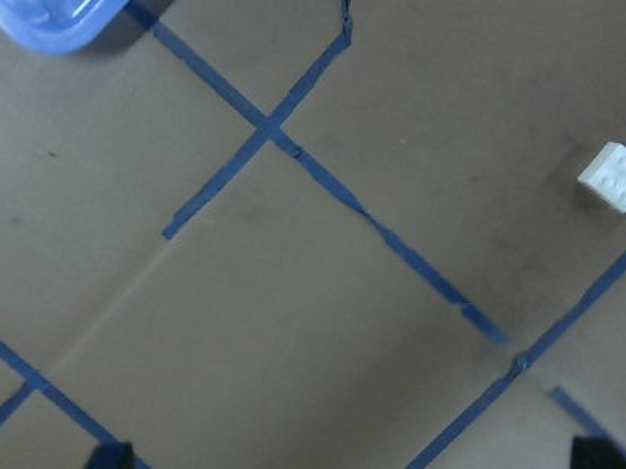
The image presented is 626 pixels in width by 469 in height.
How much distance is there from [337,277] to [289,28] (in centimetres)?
16.8

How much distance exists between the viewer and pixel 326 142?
465 millimetres

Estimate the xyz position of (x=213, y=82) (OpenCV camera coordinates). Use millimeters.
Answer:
(-65, -99, 458)

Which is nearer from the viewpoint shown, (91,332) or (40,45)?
(40,45)

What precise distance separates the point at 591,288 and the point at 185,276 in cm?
27.5

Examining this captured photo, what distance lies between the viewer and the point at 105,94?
45.9 cm

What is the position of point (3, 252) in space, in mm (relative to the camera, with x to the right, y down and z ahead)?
(-210, 13, 482)

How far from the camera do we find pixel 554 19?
449mm

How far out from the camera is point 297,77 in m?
0.457

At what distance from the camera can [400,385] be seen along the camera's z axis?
50.1 centimetres

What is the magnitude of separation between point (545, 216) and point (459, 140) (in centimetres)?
7.7

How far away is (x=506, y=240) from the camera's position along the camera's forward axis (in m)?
0.479

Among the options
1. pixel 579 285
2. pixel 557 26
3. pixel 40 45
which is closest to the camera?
pixel 40 45

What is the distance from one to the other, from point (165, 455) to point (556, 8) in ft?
1.321

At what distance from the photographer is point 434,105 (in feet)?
1.510

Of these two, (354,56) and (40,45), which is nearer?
(40,45)

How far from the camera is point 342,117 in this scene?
0.462 meters

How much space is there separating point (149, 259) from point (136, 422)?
11.9 cm

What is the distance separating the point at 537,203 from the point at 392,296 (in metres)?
0.114

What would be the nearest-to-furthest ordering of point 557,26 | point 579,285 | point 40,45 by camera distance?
point 40,45, point 557,26, point 579,285

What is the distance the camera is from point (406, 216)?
1.561 ft

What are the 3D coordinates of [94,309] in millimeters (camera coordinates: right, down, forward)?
(-150, 52, 490)

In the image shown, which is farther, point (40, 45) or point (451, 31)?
point (451, 31)
